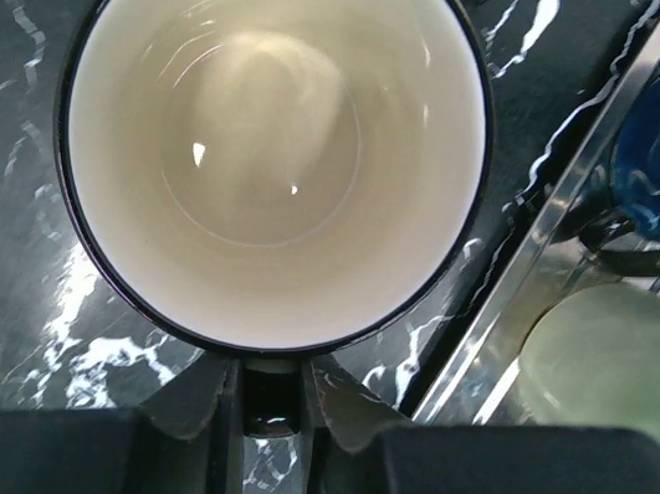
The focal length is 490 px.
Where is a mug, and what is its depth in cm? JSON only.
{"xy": [274, 133], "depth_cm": 14.9}
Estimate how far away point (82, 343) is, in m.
0.222
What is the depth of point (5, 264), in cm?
20.8
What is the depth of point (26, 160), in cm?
19.6
